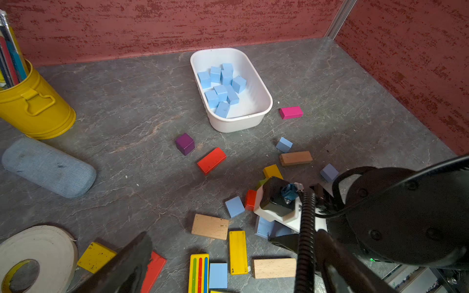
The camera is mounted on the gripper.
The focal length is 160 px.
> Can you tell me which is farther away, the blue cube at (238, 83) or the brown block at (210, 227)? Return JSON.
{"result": "blue cube"}
